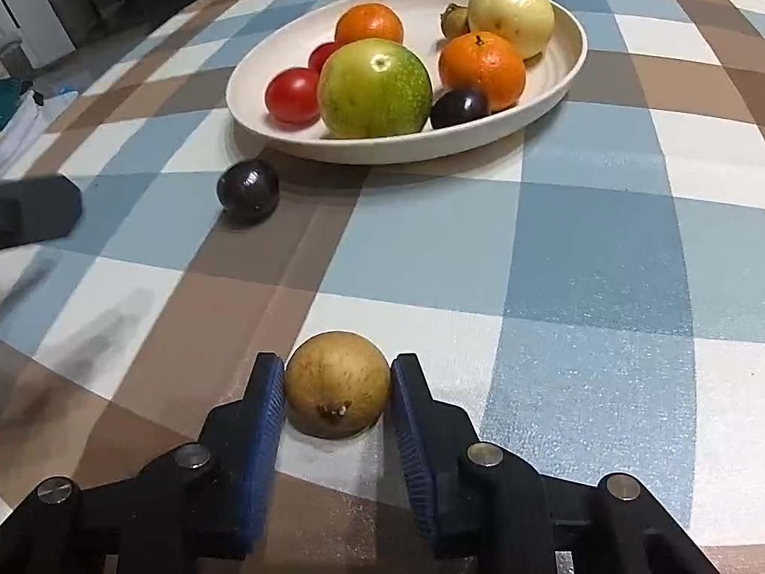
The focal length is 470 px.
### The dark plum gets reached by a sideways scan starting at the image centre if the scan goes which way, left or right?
Left.

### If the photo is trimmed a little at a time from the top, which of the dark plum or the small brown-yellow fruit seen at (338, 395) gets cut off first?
The dark plum.

